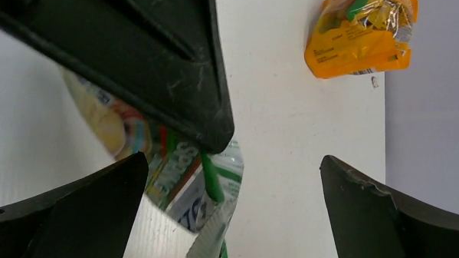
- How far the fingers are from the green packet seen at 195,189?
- Around 25 millimeters to the green packet seen at 195,189.
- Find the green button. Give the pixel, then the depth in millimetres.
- I don't see the green button anywhere in the frame.
